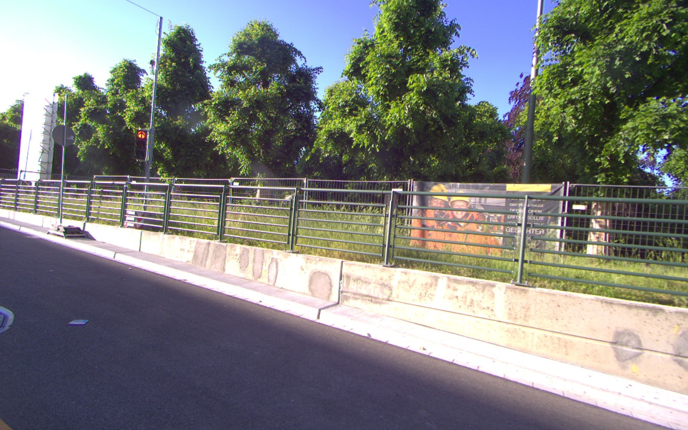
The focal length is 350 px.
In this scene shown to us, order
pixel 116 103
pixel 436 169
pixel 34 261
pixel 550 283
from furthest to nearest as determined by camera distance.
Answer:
pixel 116 103
pixel 436 169
pixel 34 261
pixel 550 283

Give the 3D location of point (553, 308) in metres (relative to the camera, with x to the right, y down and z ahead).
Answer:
(2.68, 1.04, 4.55)

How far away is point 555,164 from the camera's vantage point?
16.0 meters

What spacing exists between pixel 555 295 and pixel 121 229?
33.1ft

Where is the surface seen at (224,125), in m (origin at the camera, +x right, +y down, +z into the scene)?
(-5.03, -3.96, 14.63)

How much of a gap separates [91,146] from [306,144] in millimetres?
15585

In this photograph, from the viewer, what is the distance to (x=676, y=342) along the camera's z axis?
398 cm

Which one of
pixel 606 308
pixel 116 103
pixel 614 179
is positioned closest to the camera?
pixel 606 308

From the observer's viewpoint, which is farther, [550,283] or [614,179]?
[614,179]

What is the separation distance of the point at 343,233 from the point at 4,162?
43.5 m

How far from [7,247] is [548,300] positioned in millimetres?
11365

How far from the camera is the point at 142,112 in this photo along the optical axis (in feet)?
62.1

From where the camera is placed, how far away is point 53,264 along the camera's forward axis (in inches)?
279

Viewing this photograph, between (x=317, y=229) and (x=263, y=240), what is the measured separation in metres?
1.66

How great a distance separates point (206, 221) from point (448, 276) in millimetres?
6358

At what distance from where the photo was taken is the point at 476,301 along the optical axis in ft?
16.4

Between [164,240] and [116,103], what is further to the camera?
[116,103]

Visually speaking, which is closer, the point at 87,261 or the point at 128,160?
the point at 87,261

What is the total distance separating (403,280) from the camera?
218 inches

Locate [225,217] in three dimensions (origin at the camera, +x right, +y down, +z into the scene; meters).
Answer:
(-2.65, -0.15, 7.81)

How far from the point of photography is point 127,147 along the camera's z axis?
22762 mm

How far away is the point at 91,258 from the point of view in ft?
27.0

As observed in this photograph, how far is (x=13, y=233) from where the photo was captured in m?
10.8
